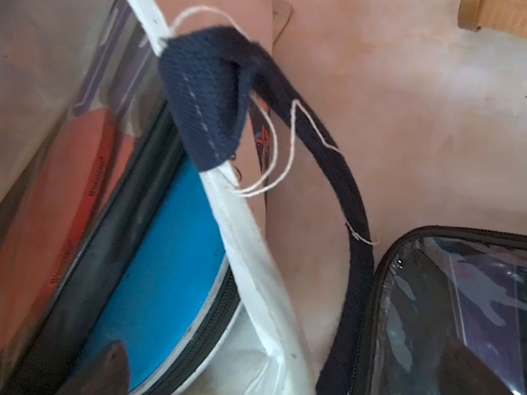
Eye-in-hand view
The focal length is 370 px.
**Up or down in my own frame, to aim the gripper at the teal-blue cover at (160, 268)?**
down

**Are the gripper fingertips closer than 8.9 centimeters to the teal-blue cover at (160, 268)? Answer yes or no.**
no

